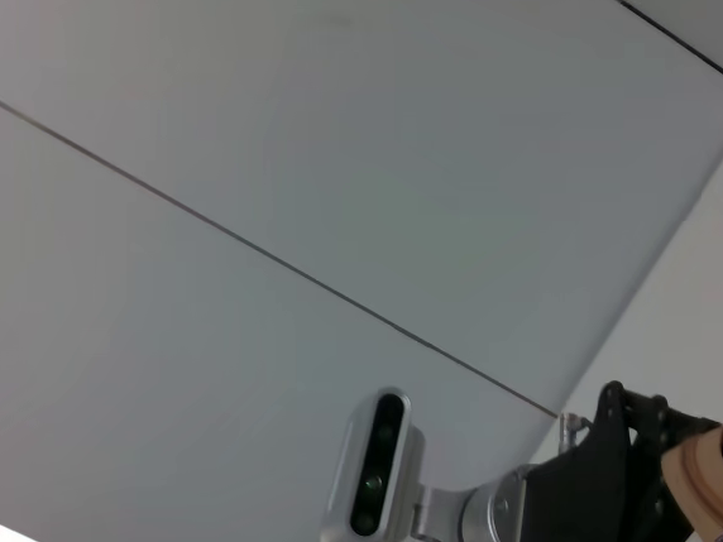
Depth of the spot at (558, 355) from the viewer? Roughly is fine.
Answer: about 82cm
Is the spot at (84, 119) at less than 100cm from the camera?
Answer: yes
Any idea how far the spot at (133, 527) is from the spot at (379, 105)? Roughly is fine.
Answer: about 51cm
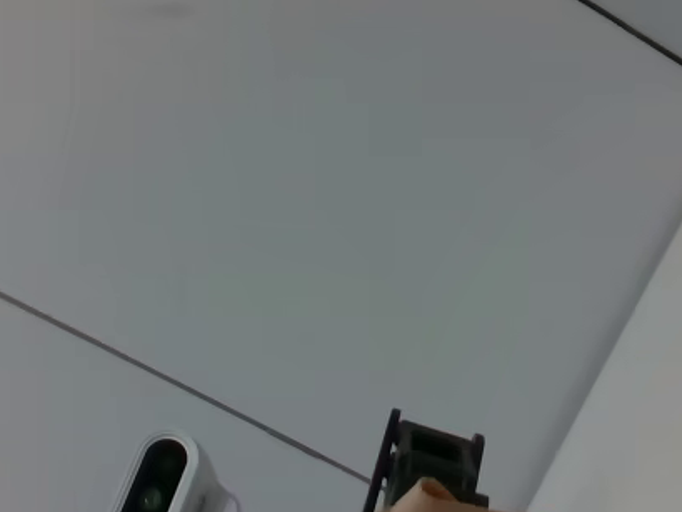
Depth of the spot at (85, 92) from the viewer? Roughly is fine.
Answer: about 72cm
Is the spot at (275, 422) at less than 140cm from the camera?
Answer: yes
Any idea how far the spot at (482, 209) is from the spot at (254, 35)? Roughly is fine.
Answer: about 21cm
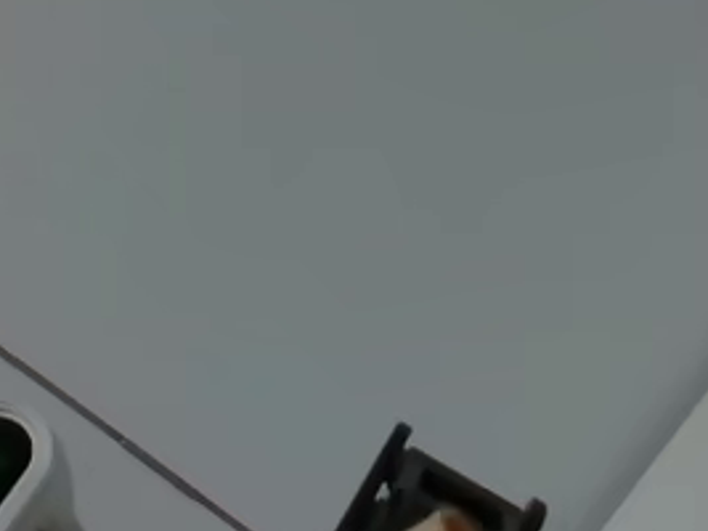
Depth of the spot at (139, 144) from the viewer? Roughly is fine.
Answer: about 72cm
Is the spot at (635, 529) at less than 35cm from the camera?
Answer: no
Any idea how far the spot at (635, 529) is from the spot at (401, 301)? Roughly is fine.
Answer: about 15cm
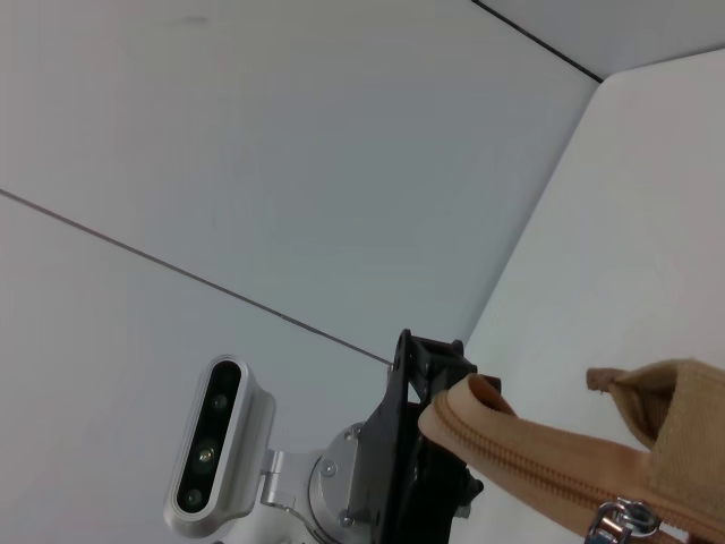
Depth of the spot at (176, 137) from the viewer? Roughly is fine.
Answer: about 70cm
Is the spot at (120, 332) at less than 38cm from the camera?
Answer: no
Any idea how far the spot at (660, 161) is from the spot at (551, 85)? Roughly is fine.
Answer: about 21cm
